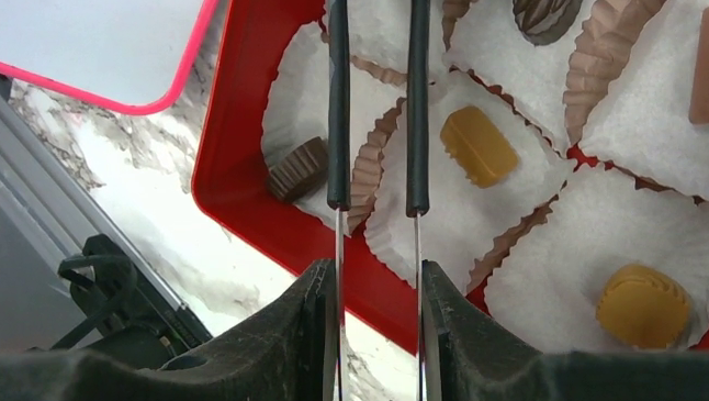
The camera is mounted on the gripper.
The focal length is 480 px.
depth to the spot at [395, 338] ... 171 millimetres
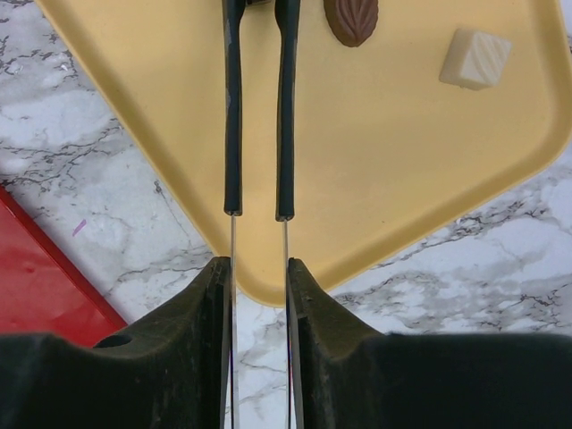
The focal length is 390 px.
depth to the spot at [148, 405] ... 53 millimetres
